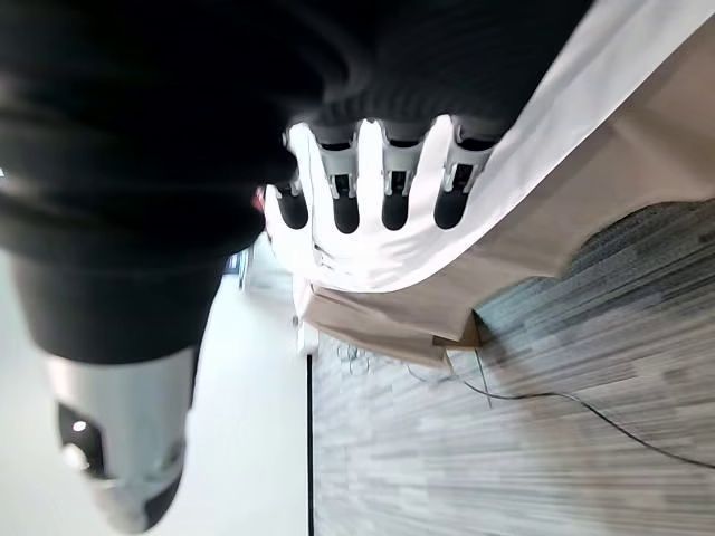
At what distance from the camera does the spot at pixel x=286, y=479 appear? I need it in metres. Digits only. 2.101
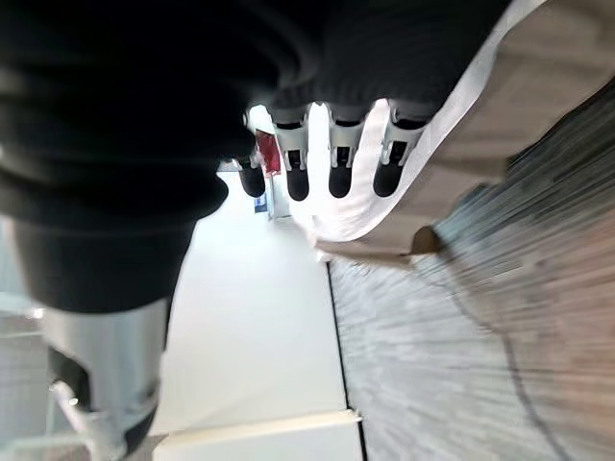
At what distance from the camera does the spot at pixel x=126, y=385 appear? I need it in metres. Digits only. 0.082
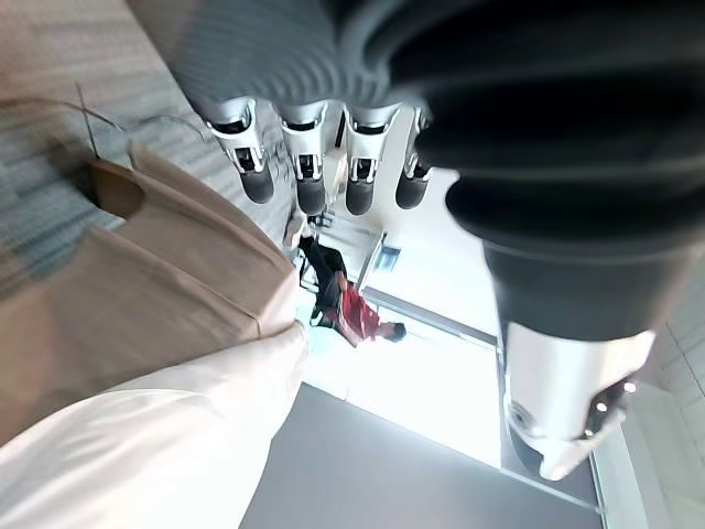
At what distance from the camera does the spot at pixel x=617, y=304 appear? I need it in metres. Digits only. 0.083
